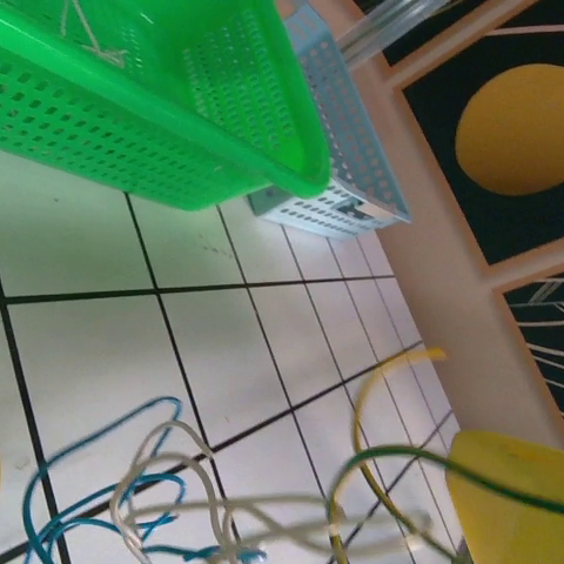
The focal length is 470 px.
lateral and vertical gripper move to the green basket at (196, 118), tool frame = left by 1 centimeter and up by 5 centimeters
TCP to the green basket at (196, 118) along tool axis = 14 centimeters
